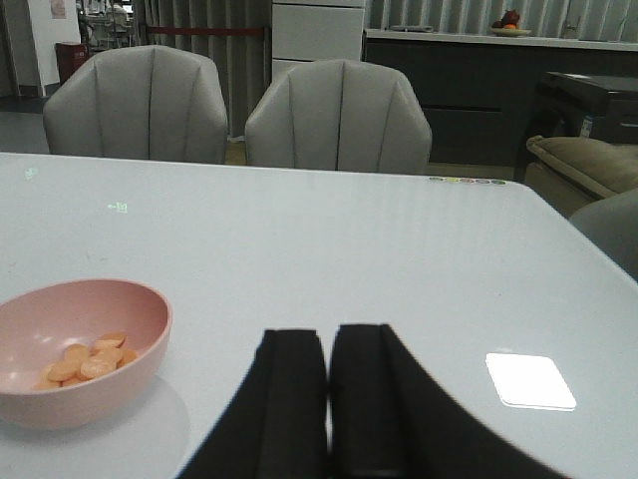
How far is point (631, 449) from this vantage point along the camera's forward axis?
1.126ft

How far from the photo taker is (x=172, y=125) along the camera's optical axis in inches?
53.65

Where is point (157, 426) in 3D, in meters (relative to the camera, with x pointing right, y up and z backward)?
(-0.109, -0.136, -0.340)

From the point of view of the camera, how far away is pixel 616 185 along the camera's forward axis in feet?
4.076

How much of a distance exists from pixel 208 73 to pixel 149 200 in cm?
71.4

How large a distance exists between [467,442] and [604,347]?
1.495 feet

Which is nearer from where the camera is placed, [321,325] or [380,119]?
[321,325]

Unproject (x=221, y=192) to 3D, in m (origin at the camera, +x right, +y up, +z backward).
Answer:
(-0.151, 0.058, -0.788)

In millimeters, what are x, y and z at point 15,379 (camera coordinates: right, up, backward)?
(-215, -108, -354)

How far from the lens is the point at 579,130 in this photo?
5.679 feet

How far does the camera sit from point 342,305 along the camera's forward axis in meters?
0.494

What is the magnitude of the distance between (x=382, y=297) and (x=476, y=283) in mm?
117

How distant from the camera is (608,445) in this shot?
0.346m

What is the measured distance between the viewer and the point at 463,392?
15.26 inches

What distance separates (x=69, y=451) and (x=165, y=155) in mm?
1157

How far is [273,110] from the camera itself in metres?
1.270

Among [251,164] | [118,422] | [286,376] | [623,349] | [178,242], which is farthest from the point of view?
[251,164]

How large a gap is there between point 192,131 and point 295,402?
4.308 feet

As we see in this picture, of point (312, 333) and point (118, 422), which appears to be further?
point (118, 422)

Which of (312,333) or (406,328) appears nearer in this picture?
(312,333)

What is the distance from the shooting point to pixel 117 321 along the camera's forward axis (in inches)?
15.92

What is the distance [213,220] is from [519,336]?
0.412m

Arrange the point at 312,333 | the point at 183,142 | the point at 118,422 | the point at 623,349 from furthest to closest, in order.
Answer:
the point at 183,142
the point at 623,349
the point at 118,422
the point at 312,333
